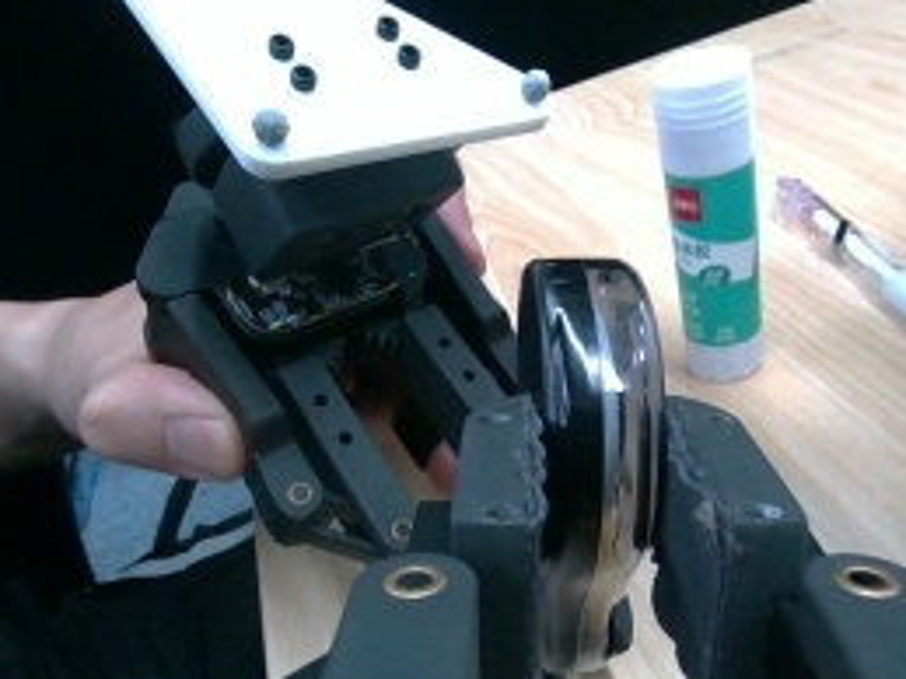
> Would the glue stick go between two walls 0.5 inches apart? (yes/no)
No.
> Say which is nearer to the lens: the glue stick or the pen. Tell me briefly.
It looks like the glue stick is nearer.
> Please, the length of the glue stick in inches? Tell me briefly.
Somewhere around 3.8 inches.
